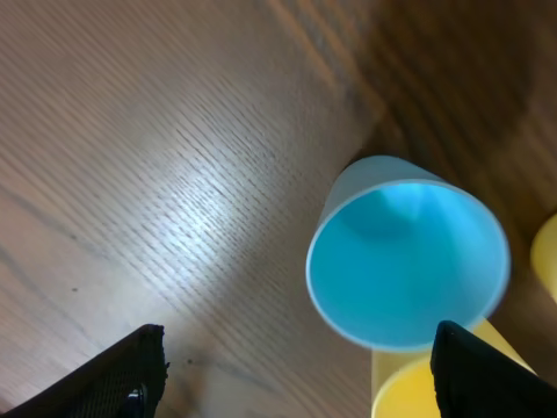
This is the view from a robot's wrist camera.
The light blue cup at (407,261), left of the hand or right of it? Right.
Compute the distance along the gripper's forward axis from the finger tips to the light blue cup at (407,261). 10 cm.
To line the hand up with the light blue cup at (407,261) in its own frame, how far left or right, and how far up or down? 6 cm right / 4 cm down.
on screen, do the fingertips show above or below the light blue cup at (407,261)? Below.
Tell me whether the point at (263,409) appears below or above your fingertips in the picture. Below.
